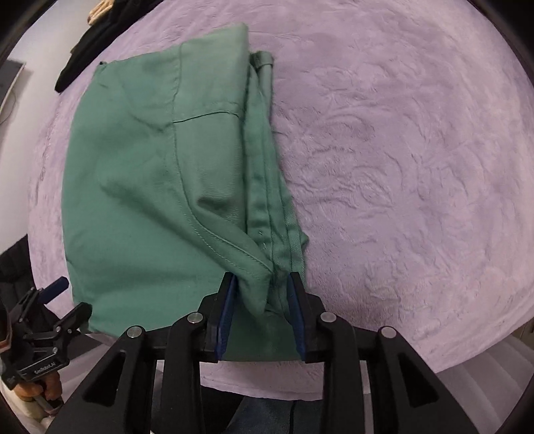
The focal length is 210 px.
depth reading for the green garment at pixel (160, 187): 11.2 centimetres.
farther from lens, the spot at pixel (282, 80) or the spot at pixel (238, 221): The spot at pixel (282, 80).
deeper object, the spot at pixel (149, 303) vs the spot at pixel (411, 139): The spot at pixel (149, 303).
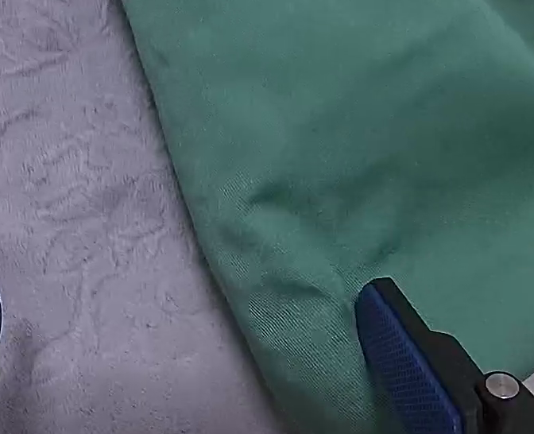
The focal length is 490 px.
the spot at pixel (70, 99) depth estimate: 15.3 centimetres.
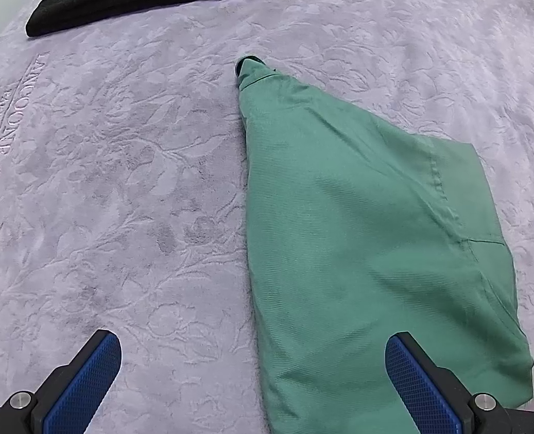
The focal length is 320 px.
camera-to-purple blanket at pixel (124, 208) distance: 27.4 centimetres.
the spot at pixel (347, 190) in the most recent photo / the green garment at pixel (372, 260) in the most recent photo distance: 5.3 centimetres.
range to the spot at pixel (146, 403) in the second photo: 14.2 centimetres.
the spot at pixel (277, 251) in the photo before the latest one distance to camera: 12.7 centimetres.
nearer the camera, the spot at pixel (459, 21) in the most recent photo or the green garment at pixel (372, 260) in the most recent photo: The green garment at pixel (372, 260) in the most recent photo.
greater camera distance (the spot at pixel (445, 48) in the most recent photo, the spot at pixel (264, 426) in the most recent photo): The spot at pixel (445, 48) in the most recent photo.
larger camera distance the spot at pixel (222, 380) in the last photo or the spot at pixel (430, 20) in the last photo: The spot at pixel (430, 20) in the last photo.
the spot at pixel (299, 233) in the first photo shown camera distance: 11.9 centimetres.
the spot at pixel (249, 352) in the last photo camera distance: 22.6 centimetres.
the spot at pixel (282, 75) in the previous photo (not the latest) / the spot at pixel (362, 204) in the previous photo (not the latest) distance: 4.2 centimetres.
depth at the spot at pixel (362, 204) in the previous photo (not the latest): 13.6 centimetres.
